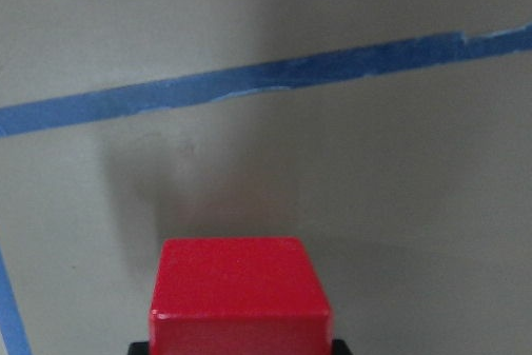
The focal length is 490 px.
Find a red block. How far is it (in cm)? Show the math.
Pixel: (240, 311)
Opposite edges: (150, 340), (330, 340)
Size in the image = 330 − 150 = 180 px
Real size ≈ 4.9 cm
Depth = focal length × real size ÷ size in the image = 490 × 4.9 ÷ 180 = 13.3 cm
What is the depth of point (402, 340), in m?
0.195
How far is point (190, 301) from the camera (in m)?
0.138
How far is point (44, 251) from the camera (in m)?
0.187
